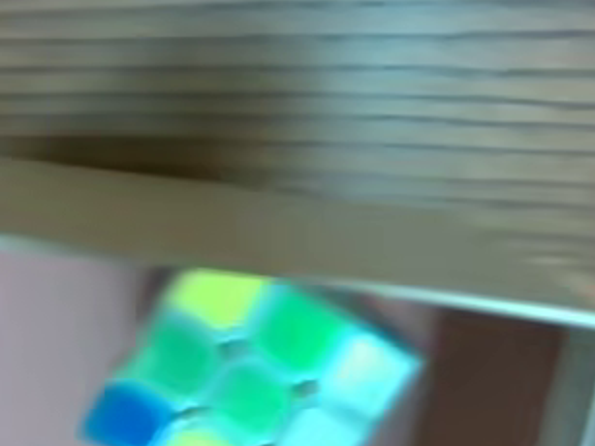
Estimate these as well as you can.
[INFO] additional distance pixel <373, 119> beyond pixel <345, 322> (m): 0.050
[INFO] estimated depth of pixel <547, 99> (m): 0.188
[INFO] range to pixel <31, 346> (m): 0.194
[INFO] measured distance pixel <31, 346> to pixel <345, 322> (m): 0.113
